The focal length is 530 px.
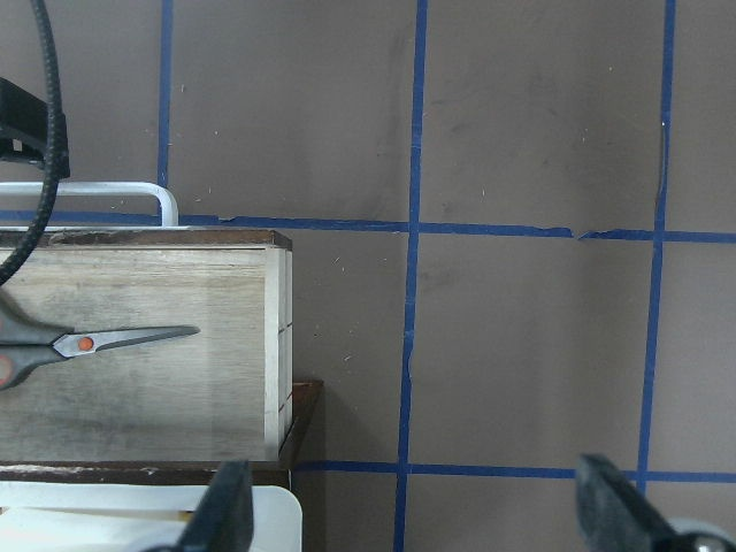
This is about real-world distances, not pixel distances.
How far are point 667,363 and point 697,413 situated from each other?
5.9 cm

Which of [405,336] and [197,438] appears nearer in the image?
[197,438]

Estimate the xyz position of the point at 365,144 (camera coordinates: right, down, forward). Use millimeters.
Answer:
(-4, -128, 513)

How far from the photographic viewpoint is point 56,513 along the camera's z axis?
1.013 feet

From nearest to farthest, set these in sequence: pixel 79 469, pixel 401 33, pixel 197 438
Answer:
pixel 79 469, pixel 197 438, pixel 401 33

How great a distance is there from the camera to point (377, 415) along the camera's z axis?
528 millimetres

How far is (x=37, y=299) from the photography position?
397 mm

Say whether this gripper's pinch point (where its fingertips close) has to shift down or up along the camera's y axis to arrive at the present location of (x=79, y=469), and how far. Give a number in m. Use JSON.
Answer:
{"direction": "down", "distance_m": 0.056}

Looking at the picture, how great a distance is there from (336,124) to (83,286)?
264 mm

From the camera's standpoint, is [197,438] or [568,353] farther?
[568,353]

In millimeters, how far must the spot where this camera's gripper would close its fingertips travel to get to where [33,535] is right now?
268

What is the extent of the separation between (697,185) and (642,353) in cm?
17.1

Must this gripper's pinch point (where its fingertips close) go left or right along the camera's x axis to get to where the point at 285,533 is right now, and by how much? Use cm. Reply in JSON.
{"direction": "left", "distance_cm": 6.1}

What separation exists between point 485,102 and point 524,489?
38.2cm

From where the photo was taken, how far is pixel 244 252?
398 mm

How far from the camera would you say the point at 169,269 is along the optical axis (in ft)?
1.311

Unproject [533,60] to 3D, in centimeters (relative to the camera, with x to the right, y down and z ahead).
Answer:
(15.6, -20.7, 50.9)

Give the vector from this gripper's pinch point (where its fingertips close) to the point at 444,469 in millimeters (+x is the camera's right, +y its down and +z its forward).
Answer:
(62, 133, 371)

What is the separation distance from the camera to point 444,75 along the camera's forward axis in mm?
510

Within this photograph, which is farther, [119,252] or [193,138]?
[193,138]

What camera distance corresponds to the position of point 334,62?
0.509 m

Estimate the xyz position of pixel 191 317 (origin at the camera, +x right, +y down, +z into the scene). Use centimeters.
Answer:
(-13.3, 3.0, 39.9)

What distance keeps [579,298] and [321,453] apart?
29.6 centimetres

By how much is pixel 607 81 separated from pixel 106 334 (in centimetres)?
49.5

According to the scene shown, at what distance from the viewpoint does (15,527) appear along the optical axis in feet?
1.003

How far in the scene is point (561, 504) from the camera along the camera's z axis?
0.533 metres

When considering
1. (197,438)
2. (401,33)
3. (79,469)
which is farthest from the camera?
(401,33)
